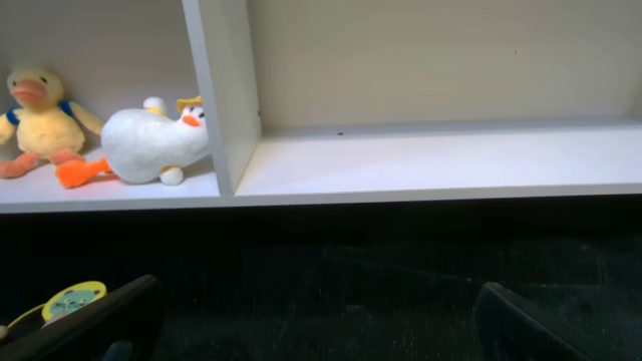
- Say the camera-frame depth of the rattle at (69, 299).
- Somewhere near 30.7 centimeters.
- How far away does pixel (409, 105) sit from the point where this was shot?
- Around 46.1 centimeters.
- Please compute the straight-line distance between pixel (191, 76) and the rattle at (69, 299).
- Somewhere around 27.9 centimeters.
